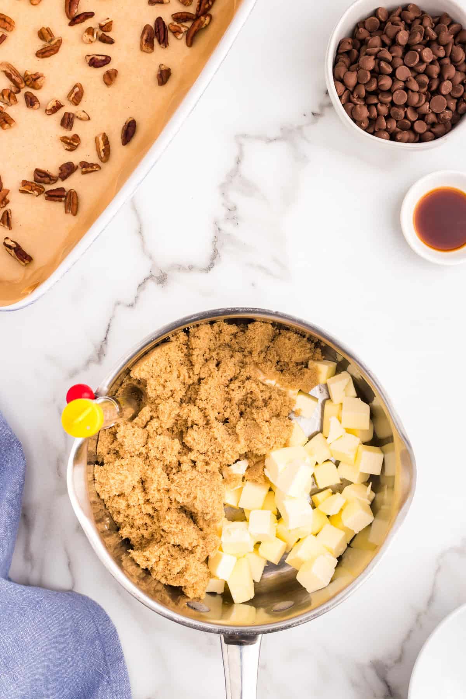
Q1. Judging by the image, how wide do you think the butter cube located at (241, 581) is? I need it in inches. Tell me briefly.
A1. It's about 0.6 in across.

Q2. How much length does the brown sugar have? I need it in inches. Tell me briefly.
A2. I'd put the brown sugar at 5.8 in.

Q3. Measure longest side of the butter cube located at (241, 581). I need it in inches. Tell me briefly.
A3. My estimate is 0.9 in.

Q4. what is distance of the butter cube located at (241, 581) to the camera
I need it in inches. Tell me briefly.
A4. It's about 19.0 in away.

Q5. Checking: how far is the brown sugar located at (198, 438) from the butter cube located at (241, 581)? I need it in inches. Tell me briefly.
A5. It comes to 3.4 in.

